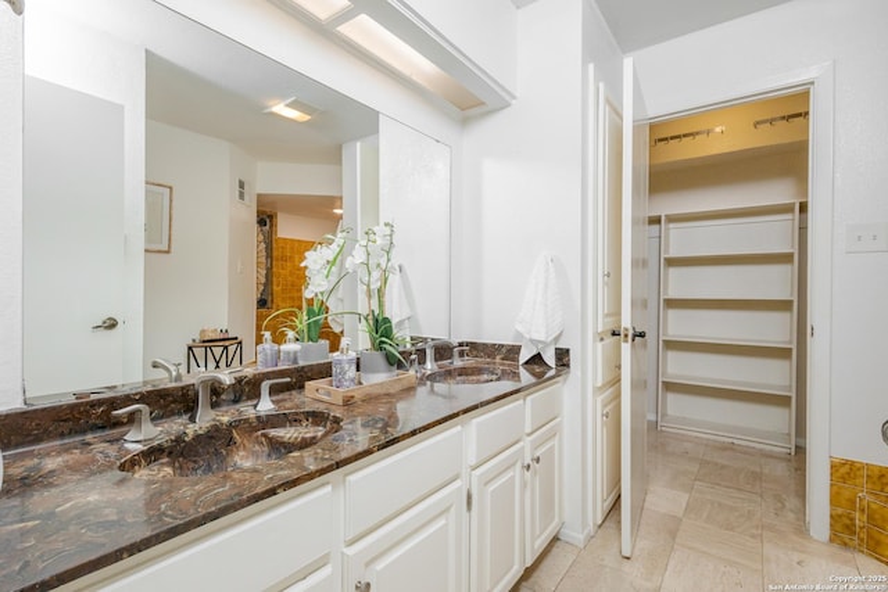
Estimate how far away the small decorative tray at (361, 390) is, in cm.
133.6
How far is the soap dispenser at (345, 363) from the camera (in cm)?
131.9
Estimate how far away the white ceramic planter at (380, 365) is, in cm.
159.6
